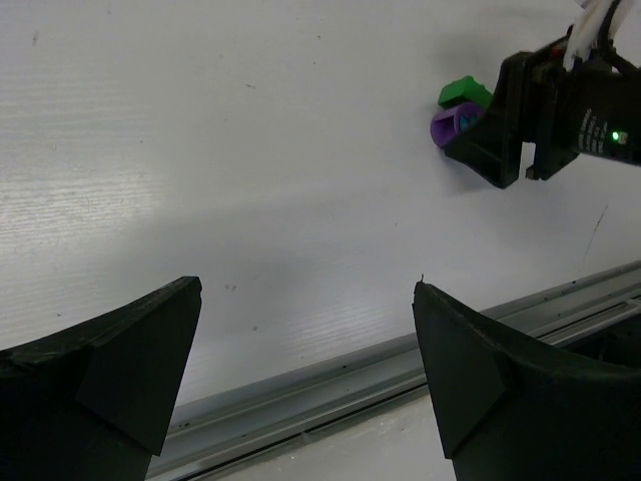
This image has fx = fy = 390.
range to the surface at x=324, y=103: 13.3 in
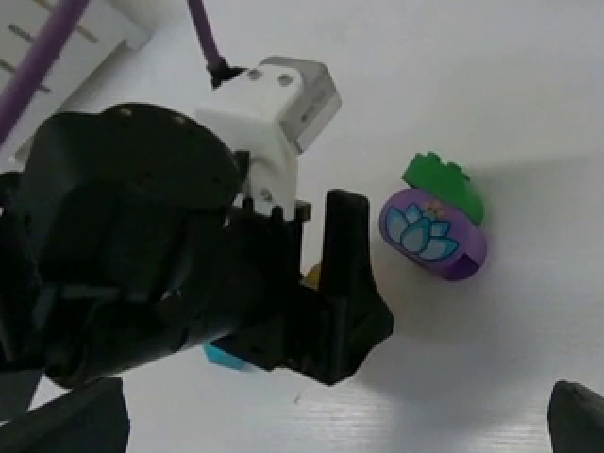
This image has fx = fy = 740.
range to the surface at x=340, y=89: 21.5 in
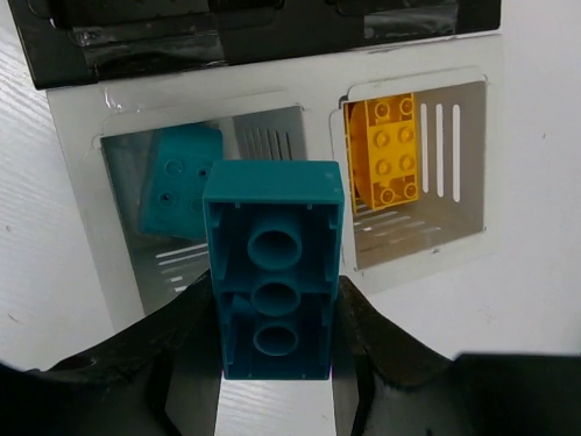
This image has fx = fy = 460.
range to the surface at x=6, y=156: 10.0 in
